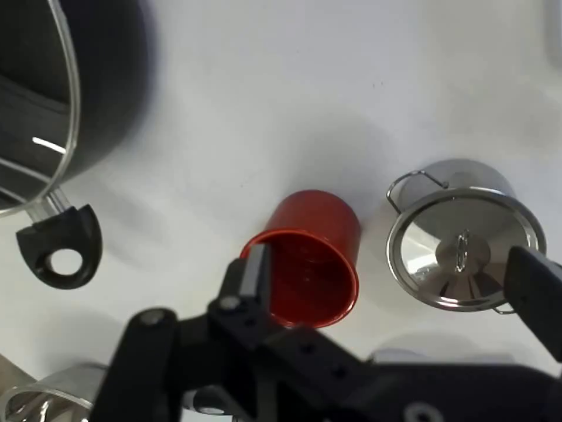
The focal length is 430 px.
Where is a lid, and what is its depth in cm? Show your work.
Position in the image: (454, 235)
Edge pixels: (420, 300), (502, 194)
Size in pixels = sqrt((502 - 420)**2 + (300 - 194)**2) = 134 px
Actual size ~ 9.5 cm
Distance = focal length * actual size / size in pixels = 430 * 9.5 / 134 = 30.5 cm
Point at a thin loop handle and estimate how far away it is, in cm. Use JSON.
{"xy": [418, 172], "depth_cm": 33.7}
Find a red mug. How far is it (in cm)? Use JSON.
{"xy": [311, 233], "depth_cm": 29.8}
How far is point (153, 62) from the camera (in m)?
0.352
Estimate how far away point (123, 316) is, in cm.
51.2
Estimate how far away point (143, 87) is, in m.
0.360
